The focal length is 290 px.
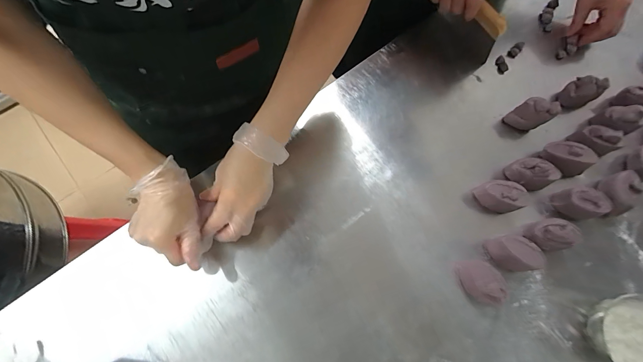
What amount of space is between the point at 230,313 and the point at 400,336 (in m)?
0.234

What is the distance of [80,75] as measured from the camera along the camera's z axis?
31.1cm

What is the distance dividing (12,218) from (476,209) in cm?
87.9

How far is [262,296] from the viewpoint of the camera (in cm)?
40.4

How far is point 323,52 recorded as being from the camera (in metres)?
0.332

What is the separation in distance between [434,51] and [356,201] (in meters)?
0.345

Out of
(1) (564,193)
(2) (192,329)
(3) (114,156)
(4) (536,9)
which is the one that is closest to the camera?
(3) (114,156)

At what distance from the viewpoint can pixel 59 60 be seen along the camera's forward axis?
0.974ft

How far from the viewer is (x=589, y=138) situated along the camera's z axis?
0.471 meters

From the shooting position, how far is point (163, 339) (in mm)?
381

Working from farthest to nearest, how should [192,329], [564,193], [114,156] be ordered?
[564,193]
[192,329]
[114,156]

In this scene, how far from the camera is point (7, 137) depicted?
1124 millimetres

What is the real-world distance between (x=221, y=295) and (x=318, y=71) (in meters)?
0.323

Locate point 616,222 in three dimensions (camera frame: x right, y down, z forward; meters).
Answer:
(0.462, 0.064, 0.454)

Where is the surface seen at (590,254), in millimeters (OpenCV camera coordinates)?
(392, 106, 421)

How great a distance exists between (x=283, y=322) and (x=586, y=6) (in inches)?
29.85

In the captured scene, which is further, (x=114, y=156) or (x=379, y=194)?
(x=379, y=194)

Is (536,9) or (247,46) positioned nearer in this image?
(247,46)

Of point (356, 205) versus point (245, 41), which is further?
point (356, 205)

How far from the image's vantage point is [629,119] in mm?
485

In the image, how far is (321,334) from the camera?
0.386 meters

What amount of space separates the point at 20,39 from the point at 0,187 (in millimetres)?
516

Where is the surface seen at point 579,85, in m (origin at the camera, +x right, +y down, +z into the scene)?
(0.448, -0.165, 0.503)
